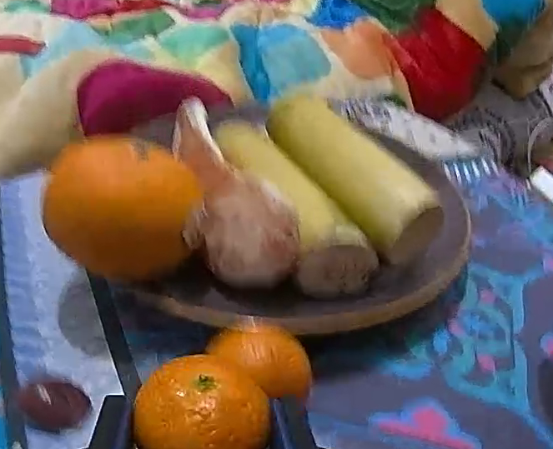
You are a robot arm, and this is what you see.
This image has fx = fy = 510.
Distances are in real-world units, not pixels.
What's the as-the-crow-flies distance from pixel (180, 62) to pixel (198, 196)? 39.7 centimetres
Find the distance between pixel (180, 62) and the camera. 54.3 centimetres
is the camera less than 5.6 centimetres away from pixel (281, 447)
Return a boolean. false
